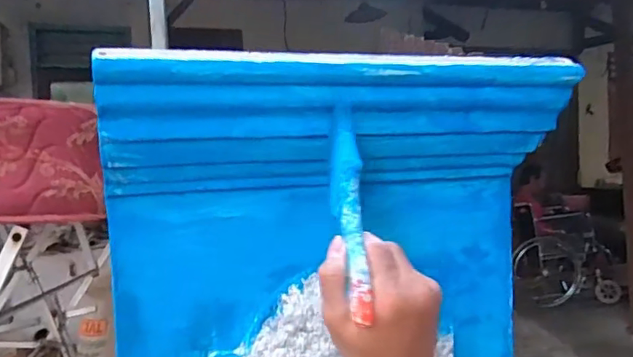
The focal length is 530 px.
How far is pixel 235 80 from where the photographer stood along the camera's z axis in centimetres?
46.5

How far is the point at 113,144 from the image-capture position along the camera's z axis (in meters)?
0.455

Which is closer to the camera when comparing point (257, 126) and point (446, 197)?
point (257, 126)

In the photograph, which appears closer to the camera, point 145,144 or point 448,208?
point 145,144

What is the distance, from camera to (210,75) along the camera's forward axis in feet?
1.502

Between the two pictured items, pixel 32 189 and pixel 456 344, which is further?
pixel 32 189

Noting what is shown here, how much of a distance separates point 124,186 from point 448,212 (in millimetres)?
337

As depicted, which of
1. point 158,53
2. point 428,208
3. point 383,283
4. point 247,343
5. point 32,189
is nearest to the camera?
point 383,283

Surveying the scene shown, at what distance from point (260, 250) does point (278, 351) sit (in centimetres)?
10.3

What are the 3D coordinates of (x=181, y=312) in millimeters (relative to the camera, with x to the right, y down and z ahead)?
(-129, 129, 510)

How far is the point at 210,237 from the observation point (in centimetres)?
51.5

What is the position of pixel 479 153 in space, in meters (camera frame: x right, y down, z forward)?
(0.177, -0.027, 0.577)

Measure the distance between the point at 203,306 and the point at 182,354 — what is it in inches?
1.90

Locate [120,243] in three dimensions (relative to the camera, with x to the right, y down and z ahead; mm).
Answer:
(-179, 59, 486)

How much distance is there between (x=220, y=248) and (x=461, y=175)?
0.889ft

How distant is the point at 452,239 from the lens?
586 mm

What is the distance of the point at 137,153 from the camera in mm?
468

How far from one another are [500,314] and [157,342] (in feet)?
1.217

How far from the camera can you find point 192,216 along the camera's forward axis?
50.8 centimetres

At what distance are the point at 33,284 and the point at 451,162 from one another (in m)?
2.439

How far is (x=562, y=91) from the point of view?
1.833ft

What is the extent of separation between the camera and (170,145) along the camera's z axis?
477 millimetres

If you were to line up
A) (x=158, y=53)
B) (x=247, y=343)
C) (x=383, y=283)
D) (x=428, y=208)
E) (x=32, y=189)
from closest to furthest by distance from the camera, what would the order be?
1. (x=383, y=283)
2. (x=158, y=53)
3. (x=247, y=343)
4. (x=428, y=208)
5. (x=32, y=189)
